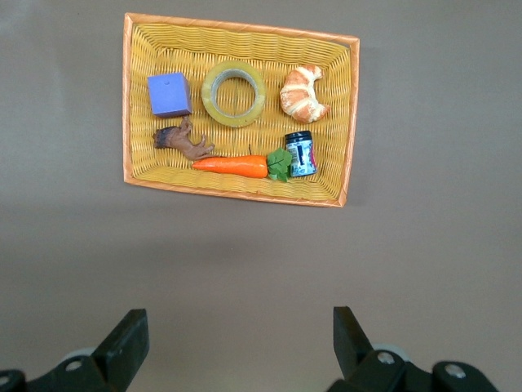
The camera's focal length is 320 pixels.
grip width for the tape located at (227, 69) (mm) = 112
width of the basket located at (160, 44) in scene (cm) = 39
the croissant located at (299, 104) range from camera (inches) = 22
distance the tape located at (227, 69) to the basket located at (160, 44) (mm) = 133
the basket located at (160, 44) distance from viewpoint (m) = 0.56
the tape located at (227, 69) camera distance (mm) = 552
